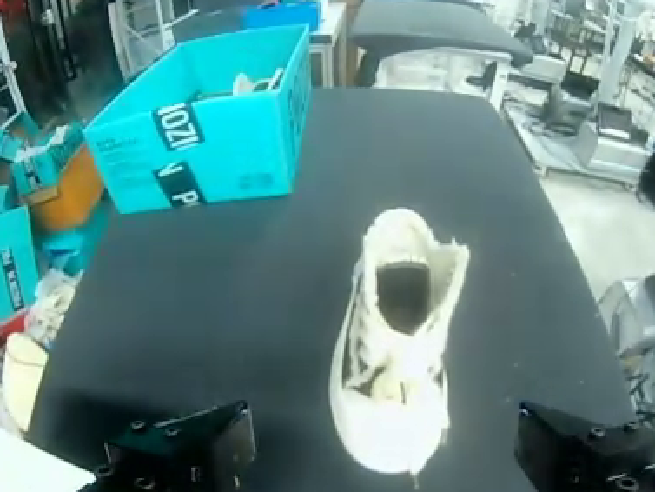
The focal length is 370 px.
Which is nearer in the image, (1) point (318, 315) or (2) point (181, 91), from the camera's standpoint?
(1) point (318, 315)

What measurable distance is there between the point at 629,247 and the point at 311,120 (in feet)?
5.421

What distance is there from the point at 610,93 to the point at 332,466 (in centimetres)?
233.7

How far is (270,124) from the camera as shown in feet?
1.399

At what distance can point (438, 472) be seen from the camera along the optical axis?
9.95 inches

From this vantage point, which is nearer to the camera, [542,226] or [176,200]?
[542,226]

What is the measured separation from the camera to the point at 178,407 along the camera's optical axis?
0.311m

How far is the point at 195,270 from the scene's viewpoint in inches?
16.87

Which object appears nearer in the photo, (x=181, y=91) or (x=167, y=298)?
(x=167, y=298)

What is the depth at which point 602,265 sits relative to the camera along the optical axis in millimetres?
1291

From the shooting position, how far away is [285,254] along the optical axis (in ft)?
1.424

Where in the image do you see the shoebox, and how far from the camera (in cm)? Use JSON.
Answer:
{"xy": [202, 129], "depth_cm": 42.4}

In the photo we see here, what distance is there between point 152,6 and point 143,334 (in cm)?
400.9

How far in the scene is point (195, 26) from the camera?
4.239ft

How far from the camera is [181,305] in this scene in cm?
39.6

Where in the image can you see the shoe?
[398,331]

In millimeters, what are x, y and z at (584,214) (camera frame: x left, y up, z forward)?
(-1276, 189, 1518)

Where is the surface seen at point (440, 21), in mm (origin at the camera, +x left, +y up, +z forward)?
(-464, 1035, 1390)

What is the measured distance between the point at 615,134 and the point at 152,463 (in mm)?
2238
